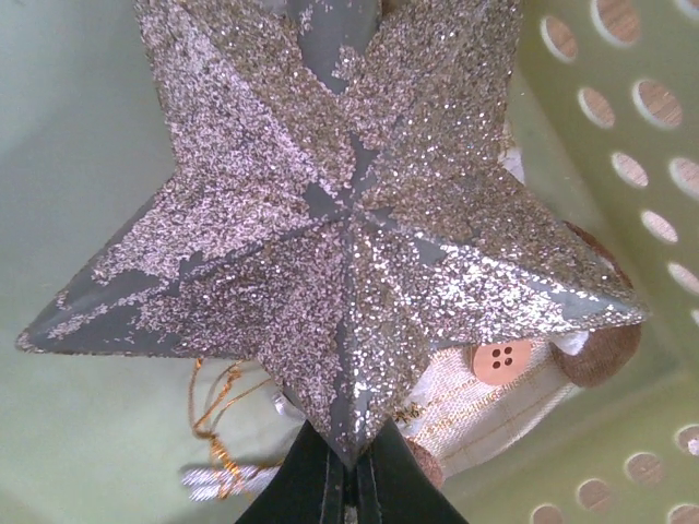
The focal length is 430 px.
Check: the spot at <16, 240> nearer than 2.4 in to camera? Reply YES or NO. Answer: NO.
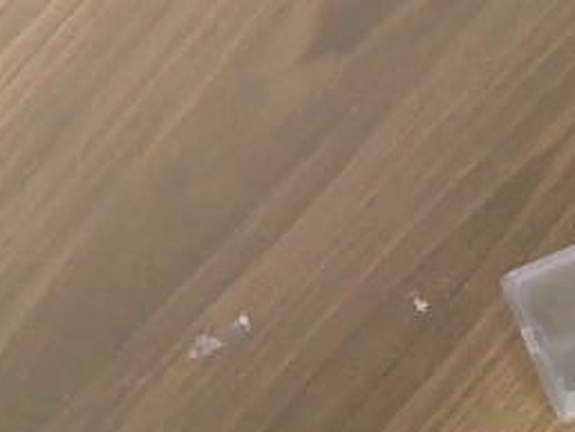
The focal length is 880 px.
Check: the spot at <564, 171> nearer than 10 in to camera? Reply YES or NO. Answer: YES.
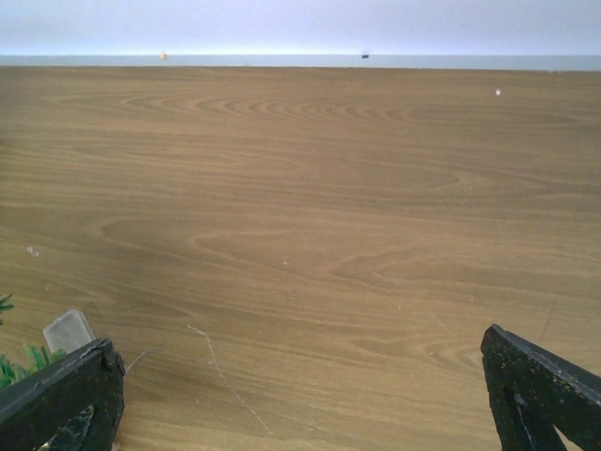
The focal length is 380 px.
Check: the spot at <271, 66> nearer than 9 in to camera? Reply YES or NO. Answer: NO.
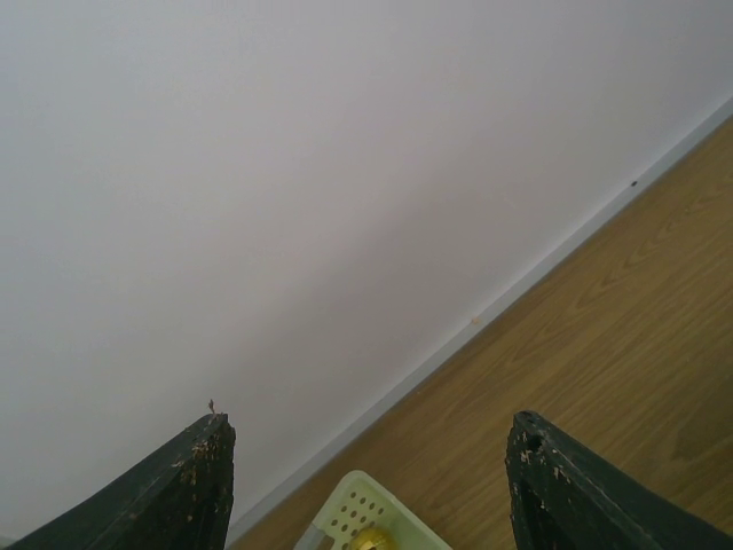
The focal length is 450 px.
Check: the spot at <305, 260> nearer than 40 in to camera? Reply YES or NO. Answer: YES.
